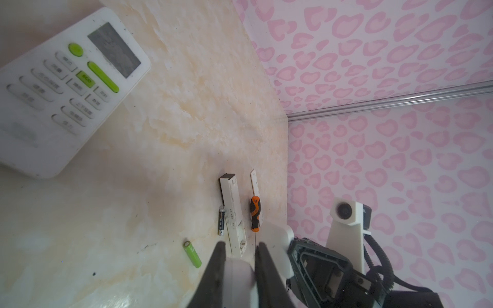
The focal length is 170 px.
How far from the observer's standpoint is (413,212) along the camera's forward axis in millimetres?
634

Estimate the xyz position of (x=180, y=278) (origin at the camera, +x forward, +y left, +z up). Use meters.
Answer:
(0.227, 0.078, -0.153)

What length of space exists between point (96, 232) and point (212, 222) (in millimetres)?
170

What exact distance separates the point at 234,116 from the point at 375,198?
0.69 m

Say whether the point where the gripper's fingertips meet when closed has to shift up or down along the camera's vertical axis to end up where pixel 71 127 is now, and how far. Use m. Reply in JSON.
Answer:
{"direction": "up", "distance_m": 0.069}

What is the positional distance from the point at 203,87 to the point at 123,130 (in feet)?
0.50

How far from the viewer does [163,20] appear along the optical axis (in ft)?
0.73

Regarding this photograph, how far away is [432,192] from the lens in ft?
2.04

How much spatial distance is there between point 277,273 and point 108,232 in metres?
0.16

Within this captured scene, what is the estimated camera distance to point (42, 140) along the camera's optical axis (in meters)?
0.11

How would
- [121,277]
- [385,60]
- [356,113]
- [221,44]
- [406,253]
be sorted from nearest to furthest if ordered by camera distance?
[121,277] < [221,44] < [385,60] < [406,253] < [356,113]

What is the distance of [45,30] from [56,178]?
10.4cm

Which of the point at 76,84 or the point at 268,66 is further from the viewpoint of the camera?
the point at 268,66

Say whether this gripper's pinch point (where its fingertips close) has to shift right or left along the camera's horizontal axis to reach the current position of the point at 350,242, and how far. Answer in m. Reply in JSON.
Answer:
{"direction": "right", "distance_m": 0.147}

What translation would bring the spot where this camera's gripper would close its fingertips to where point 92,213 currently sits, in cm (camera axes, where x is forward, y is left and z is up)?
(5.4, 12.6, 0.3)

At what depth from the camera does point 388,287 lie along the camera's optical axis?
7.99 inches

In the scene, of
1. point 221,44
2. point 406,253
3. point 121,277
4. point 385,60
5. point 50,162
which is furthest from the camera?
point 406,253

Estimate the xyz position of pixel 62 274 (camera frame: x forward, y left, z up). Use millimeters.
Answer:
(130, 134, -86)

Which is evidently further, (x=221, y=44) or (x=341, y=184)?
(x=341, y=184)

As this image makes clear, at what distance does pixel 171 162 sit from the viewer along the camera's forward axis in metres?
0.22

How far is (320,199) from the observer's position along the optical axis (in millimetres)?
778

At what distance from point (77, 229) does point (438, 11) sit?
786 millimetres

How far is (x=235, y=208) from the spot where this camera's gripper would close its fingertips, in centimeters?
22.9

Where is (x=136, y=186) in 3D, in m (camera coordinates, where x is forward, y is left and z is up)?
(0.182, 0.110, -0.033)

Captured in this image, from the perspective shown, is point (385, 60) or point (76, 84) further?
point (385, 60)

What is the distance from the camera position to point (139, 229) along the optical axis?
0.18 m

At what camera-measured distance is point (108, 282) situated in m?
0.16
